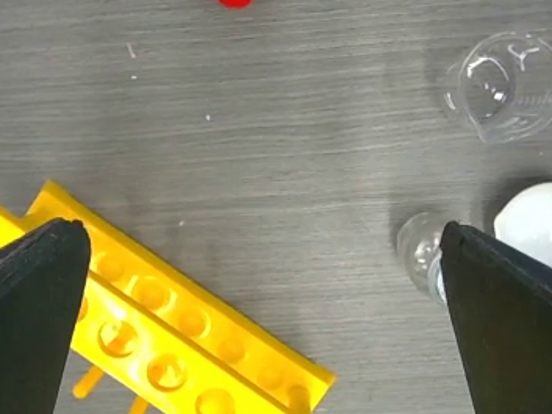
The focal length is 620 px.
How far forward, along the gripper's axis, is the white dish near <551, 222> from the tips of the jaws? Approx. 130 millimeters.
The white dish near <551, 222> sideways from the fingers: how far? For the white dish near <551, 222>: 177 millimeters right.
